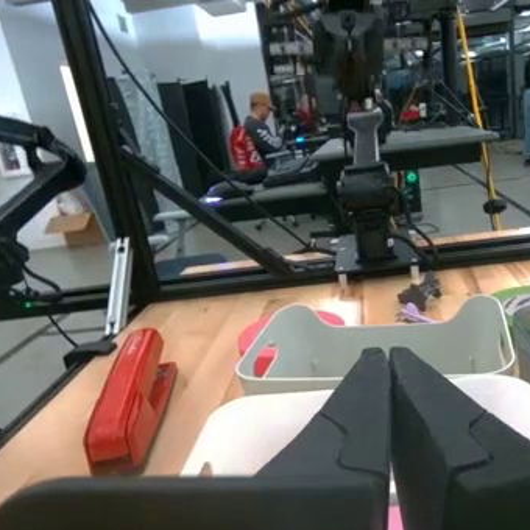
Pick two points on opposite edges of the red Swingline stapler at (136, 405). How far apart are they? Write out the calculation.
Real span ≈ 5.4 cm
Edge pixels: (102, 392), (161, 416)
Span in the image = √((161 - 102)² + (416 - 392)²) = 64 px
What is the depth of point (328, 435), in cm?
6.7
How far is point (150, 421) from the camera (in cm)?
43.2
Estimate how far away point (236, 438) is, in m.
0.305
